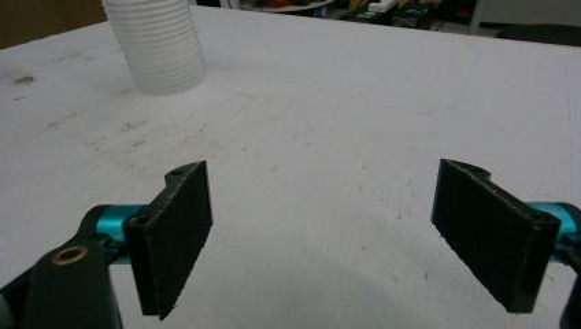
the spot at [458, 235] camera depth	87 mm.
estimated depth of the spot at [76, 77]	334 mm.
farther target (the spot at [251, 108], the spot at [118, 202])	The spot at [251, 108].
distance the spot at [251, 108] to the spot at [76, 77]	231 mm.
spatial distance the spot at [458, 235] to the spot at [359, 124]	146 mm.
